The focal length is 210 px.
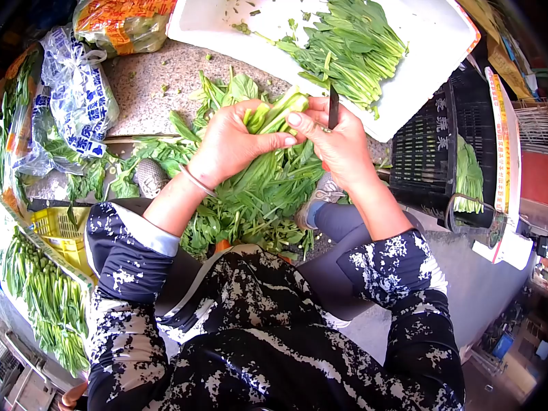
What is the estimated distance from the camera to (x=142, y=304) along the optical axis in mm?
206

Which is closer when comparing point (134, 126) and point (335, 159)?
point (335, 159)

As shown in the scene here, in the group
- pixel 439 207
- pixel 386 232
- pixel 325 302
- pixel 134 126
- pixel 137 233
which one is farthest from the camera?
pixel 134 126

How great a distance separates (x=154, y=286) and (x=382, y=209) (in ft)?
0.95

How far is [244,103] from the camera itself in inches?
8.38

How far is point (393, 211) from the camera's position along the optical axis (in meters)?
0.23

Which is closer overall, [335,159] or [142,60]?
[335,159]

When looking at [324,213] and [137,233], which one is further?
[324,213]

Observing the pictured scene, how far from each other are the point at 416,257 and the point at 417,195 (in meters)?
0.36

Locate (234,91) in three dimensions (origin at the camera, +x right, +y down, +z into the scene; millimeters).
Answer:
(-99, -295, 479)

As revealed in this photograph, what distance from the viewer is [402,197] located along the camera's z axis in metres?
0.59

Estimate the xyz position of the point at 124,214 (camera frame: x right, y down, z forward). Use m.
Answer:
(-0.178, 0.009, 0.206)

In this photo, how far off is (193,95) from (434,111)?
0.67 meters

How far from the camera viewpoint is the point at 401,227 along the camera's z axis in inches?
9.19

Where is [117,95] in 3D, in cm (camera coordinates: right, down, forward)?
(-45.8, -33.9, 43.6)

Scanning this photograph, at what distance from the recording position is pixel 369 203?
22.8cm

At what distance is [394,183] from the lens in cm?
61.6

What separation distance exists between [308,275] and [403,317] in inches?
9.42

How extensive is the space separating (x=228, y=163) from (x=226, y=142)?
0.074 feet

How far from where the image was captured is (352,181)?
0.22m

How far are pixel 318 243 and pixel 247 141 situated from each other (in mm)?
729

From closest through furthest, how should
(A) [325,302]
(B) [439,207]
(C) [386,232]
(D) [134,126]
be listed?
(C) [386,232] → (A) [325,302] → (B) [439,207] → (D) [134,126]

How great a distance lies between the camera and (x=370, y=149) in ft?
2.05
